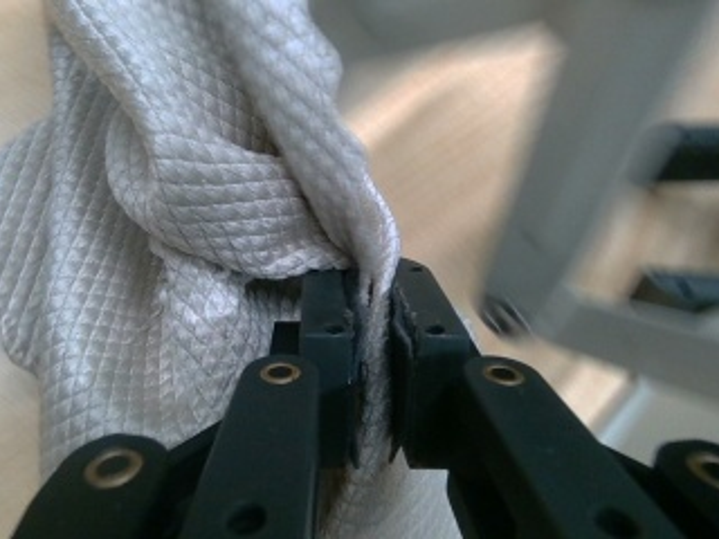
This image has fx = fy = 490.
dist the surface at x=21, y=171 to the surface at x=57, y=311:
2.8 centimeters
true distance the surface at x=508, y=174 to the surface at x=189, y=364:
12.2 centimeters
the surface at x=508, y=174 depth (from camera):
16.7 centimeters
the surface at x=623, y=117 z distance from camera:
8.9 centimeters
